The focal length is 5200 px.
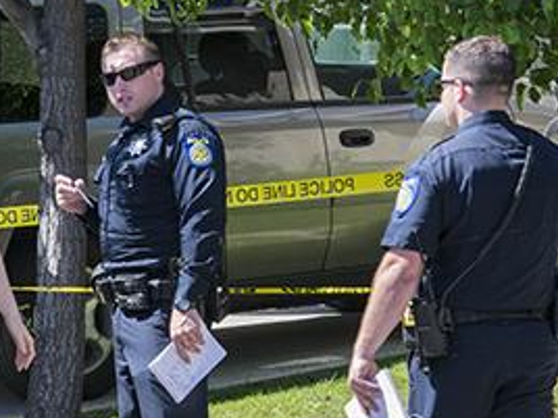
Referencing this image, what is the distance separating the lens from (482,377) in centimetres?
1501

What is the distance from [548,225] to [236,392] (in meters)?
12.2

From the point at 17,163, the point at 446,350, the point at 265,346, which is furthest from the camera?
the point at 265,346

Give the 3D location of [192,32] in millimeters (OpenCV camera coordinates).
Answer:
(-451, -924, 27171)

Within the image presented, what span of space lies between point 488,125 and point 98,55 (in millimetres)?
11580

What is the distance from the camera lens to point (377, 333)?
48.9 ft

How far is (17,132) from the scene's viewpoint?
1019 inches

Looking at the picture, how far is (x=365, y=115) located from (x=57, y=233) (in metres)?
7.21

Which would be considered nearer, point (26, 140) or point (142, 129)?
point (142, 129)

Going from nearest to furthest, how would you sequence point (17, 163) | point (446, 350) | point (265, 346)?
point (446, 350) → point (17, 163) → point (265, 346)

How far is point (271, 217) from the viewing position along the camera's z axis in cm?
2744

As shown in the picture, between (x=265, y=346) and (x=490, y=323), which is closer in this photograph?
(x=490, y=323)

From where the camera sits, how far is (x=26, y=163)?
84.7ft

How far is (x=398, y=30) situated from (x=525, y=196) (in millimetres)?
5195

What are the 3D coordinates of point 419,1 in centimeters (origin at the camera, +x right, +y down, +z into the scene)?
(52, -77, 1927)

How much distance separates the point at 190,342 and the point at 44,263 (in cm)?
444

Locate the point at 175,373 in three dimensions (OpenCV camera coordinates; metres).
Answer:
(-0.33, 0.53, 16.91)

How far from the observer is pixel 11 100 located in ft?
85.3

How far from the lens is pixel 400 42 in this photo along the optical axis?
20110 mm

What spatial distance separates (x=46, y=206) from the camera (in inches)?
838

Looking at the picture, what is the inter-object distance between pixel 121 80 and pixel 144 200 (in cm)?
41

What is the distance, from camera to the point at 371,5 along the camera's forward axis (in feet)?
68.8

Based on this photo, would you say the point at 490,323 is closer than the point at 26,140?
Yes
